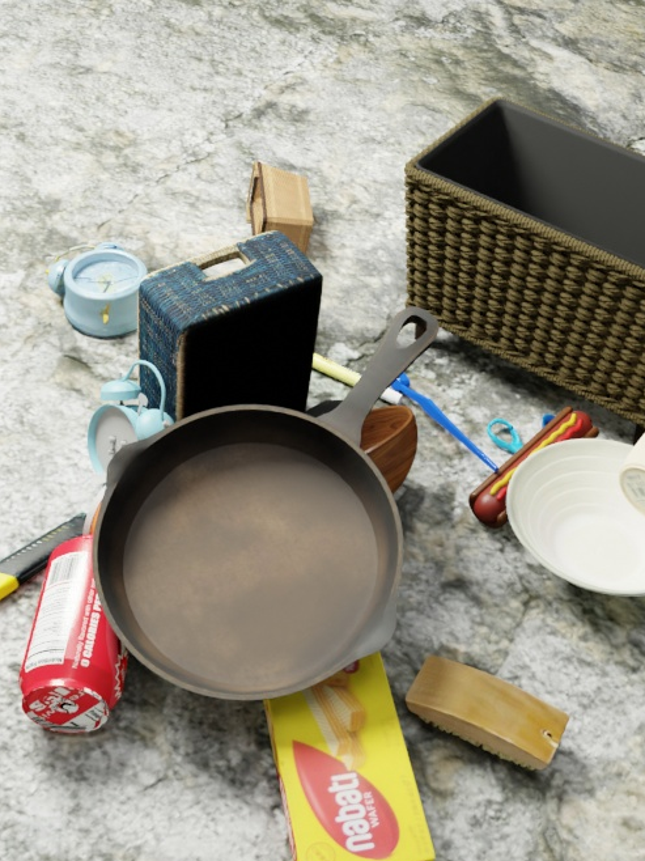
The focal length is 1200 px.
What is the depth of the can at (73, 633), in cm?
90.9
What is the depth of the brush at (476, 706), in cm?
90.8
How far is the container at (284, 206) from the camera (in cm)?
131.6
